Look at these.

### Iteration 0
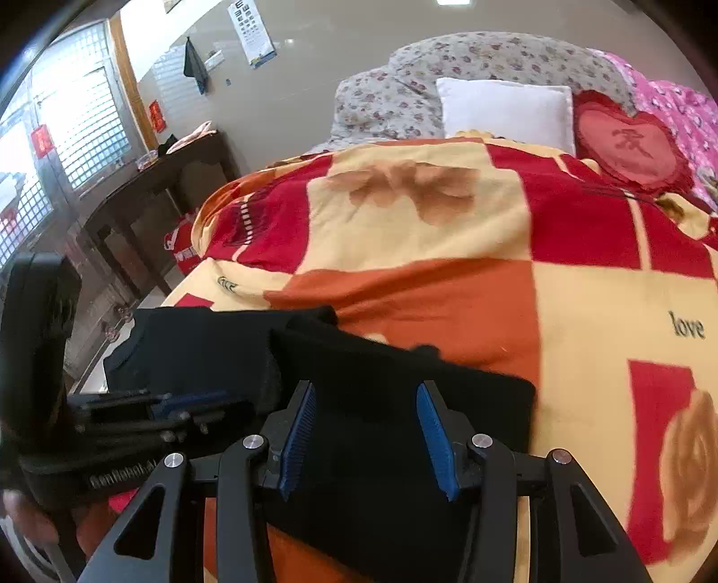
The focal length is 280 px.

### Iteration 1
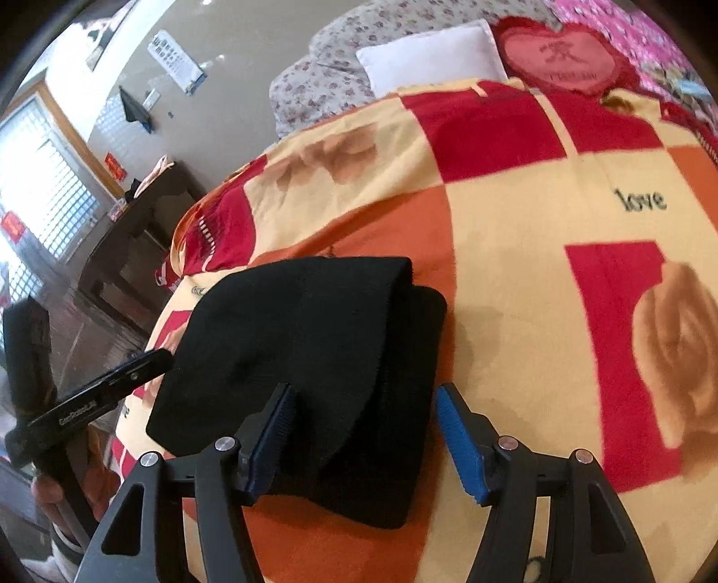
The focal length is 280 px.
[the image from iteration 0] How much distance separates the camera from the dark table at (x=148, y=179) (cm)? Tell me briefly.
About 100.9 cm from the camera.
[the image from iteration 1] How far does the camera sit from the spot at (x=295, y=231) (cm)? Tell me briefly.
29.7 cm, roughly.
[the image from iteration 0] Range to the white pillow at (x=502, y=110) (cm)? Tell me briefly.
Around 49.5 cm.
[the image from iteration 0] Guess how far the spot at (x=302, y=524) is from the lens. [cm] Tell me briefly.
Around 12.0 cm.
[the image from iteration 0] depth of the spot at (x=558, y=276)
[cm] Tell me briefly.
I'd say 20.0 cm.
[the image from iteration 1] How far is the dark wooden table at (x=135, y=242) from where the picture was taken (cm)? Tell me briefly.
I'd estimate 169.7 cm.
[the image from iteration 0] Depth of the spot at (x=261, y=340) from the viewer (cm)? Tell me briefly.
Its depth is about 21.9 cm.
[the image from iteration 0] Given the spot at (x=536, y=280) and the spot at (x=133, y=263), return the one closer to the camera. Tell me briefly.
The spot at (x=536, y=280) is closer to the camera.
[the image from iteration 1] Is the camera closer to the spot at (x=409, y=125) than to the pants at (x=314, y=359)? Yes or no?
no
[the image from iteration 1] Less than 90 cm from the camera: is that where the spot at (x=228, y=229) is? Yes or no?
yes
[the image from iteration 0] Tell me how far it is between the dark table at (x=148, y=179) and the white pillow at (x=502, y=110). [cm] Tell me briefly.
roughly 159.8 cm
